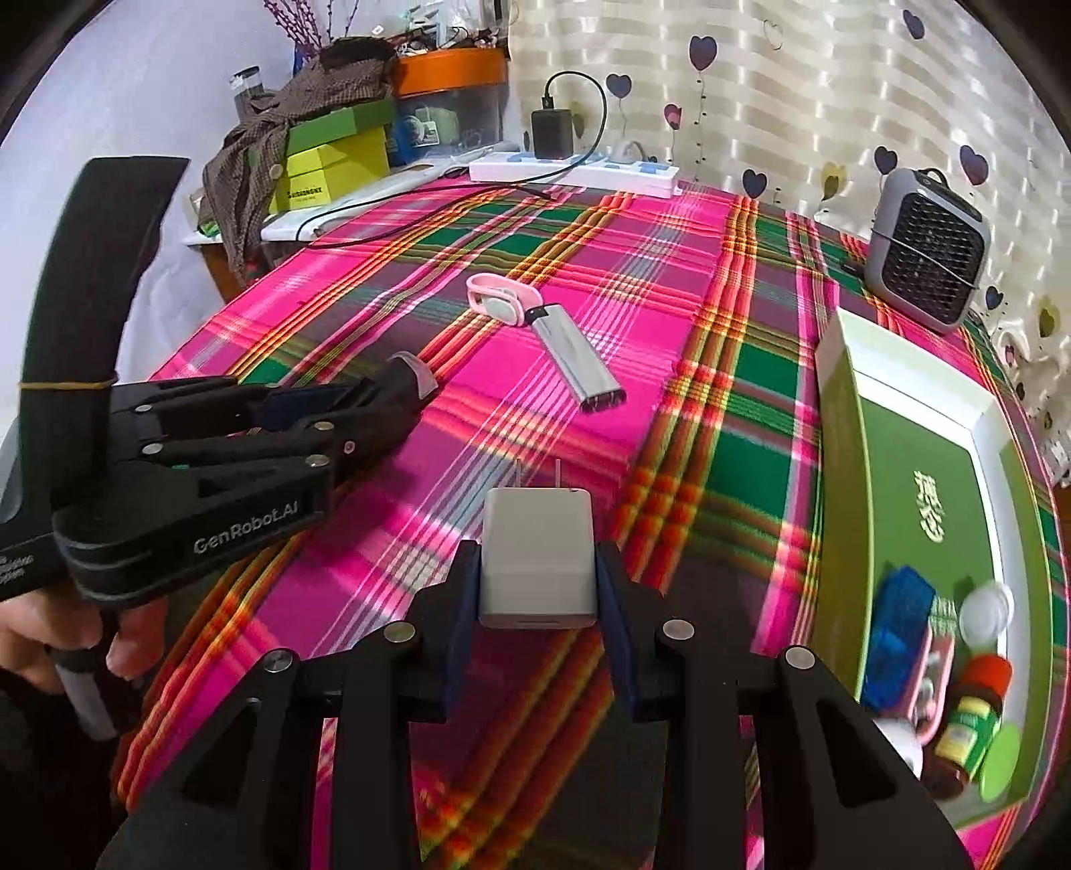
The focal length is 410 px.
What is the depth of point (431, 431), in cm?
18.0
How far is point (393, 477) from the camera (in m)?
0.17
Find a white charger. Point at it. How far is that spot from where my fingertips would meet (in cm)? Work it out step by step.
Where the fingertips would meet: at (536, 562), depth ≈ 12.9 cm
White charger: at (537, 551), depth ≈ 11.2 cm
Ahead = object depth - fingertip depth = 11.2 - 12.9 = -1.7 cm
Right of the fingertips ≈ 0.0 cm
Down from the fingertips ≈ -0.8 cm
Straight-line distance = √(ahead² + right² + down²) = √((-1.7)² + 0.0² + (-0.8)²) = 1.9 cm
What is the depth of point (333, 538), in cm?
14.9
